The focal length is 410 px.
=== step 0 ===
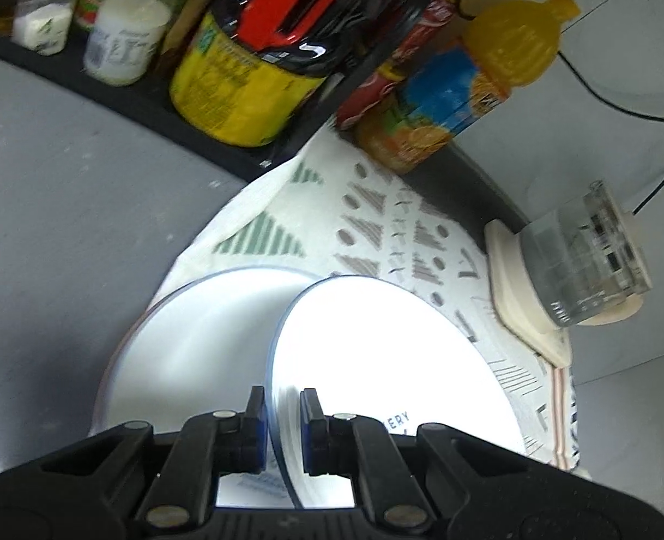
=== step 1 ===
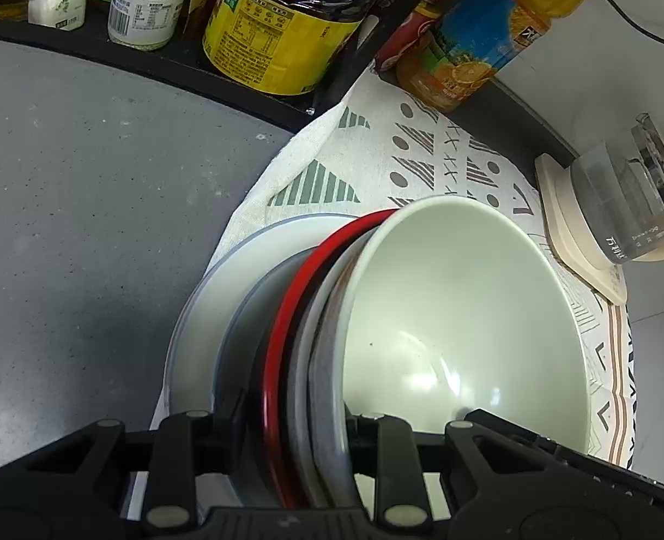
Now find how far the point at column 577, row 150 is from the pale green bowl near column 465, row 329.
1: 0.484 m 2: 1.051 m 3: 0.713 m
1
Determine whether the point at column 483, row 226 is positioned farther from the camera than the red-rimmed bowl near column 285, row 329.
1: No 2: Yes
2
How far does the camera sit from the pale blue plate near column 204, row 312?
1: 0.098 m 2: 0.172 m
2
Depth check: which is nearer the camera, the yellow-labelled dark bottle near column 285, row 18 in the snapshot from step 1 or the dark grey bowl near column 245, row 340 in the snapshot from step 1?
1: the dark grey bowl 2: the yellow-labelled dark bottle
1
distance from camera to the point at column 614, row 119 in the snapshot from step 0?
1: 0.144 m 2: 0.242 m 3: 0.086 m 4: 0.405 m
4
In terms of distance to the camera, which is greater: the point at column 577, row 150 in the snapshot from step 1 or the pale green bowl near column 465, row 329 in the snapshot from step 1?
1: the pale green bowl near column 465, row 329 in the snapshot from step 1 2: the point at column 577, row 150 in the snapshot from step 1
2
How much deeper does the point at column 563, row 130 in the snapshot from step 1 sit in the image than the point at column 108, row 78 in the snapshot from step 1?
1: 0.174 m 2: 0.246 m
2
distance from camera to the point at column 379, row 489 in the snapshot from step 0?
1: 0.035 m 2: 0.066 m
2
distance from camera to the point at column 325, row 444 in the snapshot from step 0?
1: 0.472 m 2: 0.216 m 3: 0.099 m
3
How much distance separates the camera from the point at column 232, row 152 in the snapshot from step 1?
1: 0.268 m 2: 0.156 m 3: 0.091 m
1
